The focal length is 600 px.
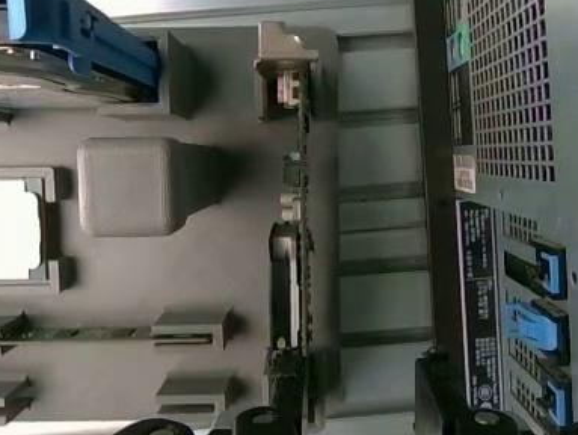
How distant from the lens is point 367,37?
0.306 metres

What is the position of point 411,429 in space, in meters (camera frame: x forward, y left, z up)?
(0.328, -0.068, -0.118)

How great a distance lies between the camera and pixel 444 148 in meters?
0.295

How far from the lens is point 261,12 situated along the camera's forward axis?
1.013ft

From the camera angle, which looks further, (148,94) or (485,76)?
(148,94)

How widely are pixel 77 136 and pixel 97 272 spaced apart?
0.072 metres

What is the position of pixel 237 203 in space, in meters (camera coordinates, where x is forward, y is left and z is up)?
(0.315, 0.027, 0.008)

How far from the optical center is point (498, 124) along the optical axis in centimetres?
22.2

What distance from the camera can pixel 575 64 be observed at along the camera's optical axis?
5.91 inches

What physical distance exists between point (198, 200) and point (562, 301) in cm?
14.5

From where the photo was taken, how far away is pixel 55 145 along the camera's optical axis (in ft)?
1.041

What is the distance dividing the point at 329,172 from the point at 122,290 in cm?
12.6

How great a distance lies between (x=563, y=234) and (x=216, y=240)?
190 mm

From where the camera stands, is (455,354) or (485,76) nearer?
(485,76)

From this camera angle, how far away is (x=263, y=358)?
32.3 cm

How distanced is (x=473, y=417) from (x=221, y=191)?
22.7cm

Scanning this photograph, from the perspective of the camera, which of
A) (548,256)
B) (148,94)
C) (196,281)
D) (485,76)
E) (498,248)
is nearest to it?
(548,256)

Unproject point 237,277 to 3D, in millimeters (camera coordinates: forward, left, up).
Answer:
(319, 27, -31)

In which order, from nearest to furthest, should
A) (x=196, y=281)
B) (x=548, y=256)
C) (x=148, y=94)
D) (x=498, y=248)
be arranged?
(x=548, y=256)
(x=148, y=94)
(x=498, y=248)
(x=196, y=281)

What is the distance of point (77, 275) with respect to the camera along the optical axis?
0.323 meters

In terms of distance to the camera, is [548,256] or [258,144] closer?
[548,256]

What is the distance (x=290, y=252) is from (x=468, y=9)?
0.422ft

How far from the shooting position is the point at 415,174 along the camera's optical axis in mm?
313
